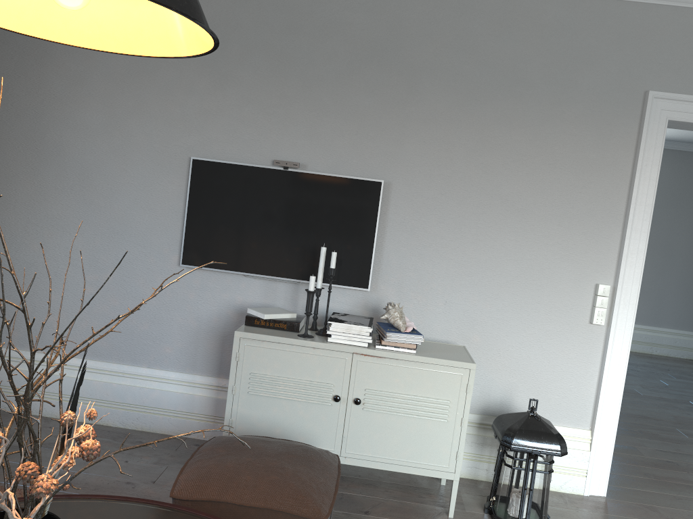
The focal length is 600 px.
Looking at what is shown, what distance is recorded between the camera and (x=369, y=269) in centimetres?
327

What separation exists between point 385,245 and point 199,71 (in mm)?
1396

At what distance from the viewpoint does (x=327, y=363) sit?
2.84 m

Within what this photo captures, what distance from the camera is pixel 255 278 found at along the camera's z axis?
336cm

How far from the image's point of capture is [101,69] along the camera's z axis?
3.32 m

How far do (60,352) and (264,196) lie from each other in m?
1.49

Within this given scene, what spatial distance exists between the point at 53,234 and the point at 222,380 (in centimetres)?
127

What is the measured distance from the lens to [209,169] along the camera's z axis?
10.8ft

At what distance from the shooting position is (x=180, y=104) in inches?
130

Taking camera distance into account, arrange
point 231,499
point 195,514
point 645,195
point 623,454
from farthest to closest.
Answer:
point 623,454
point 645,195
point 231,499
point 195,514

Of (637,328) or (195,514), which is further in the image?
(637,328)

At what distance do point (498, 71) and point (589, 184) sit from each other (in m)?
0.78

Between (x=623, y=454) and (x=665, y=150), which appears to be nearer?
(x=623, y=454)

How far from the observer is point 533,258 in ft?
10.7

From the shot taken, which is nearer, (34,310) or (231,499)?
(231,499)

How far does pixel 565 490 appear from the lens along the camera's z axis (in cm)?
329

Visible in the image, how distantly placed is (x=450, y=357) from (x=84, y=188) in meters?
2.21

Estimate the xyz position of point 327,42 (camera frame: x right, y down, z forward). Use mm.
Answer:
(-100, -1153, 3237)

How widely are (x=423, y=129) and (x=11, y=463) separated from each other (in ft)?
8.66

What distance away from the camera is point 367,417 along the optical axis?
9.33 ft

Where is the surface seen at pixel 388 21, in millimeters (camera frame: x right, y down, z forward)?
(226, -1251, 3208)

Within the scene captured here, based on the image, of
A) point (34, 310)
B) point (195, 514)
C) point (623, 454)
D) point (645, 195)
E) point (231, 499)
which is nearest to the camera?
point (195, 514)

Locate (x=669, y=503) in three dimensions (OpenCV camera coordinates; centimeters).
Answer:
(179, 138, 332)
